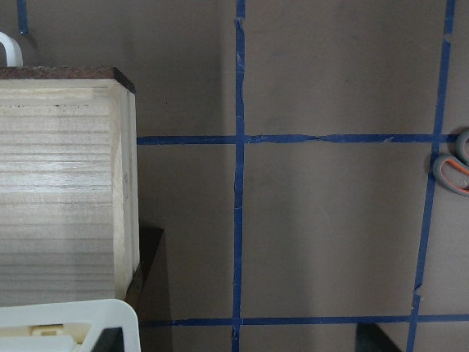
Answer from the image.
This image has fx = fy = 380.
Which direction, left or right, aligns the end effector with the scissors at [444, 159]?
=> right
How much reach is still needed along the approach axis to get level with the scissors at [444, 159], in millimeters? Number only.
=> 305
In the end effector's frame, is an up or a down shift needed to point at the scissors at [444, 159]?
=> up
